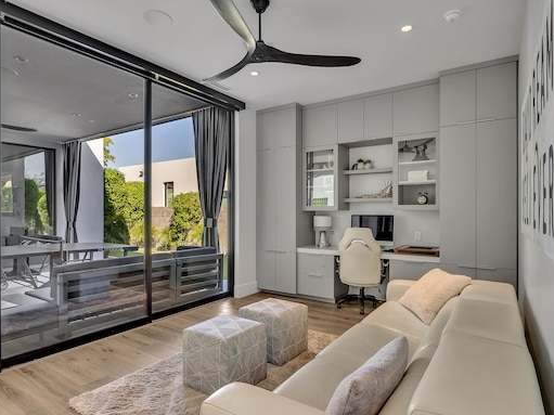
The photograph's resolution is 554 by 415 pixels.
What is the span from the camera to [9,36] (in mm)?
2738

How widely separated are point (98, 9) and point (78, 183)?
5.74 ft

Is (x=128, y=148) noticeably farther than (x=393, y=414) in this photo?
Yes

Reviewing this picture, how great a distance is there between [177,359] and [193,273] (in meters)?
1.82

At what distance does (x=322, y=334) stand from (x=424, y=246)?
76.0 inches

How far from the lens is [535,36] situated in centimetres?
180

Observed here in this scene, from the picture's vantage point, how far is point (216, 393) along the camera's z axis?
1175mm

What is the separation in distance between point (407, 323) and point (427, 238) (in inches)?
85.0

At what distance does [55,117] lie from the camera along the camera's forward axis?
135 inches

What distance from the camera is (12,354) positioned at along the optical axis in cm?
269

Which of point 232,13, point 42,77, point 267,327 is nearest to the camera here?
point 232,13

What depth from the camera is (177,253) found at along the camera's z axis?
443 centimetres

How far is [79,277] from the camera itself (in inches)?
134

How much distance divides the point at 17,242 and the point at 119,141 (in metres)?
1.65

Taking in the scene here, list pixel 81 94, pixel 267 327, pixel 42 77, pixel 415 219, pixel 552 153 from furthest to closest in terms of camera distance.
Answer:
1. pixel 415 219
2. pixel 81 94
3. pixel 42 77
4. pixel 267 327
5. pixel 552 153

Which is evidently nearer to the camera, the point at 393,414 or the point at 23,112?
the point at 393,414

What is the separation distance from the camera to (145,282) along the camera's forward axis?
3.80m

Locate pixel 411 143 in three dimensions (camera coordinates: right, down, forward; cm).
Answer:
(172, -82, 437)

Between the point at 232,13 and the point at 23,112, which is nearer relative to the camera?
the point at 232,13

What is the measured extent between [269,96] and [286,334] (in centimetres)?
326

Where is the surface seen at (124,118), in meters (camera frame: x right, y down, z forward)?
(-1.84, -1.07, 4.07)

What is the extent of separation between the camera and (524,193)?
219 centimetres

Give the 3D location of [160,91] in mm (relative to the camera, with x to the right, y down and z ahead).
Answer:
(-1403, -1398, 4090)
